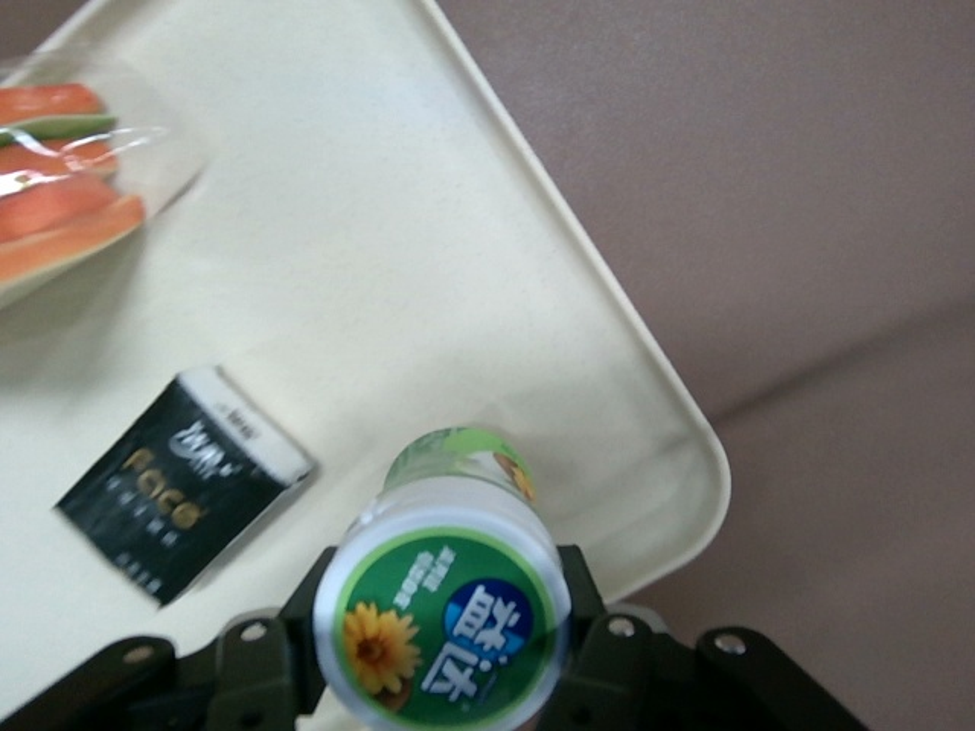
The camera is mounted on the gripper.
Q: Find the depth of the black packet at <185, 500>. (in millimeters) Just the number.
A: 199
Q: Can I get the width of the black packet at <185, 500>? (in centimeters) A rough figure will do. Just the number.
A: 5
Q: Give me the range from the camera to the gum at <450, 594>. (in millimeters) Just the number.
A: 118
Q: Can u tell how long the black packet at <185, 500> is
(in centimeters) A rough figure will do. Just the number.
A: 7
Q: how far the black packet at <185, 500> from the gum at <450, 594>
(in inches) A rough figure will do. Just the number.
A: 5
